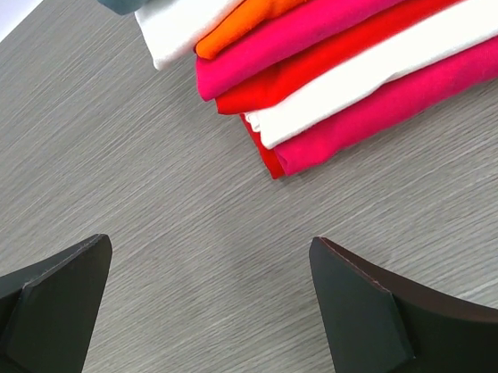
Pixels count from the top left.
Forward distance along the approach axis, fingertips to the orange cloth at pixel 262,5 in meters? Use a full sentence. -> Measured along the approach axis, the fingertips are short of the orange cloth at pixel 262,5 by 0.09 meters.
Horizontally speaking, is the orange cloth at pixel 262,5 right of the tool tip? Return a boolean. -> true
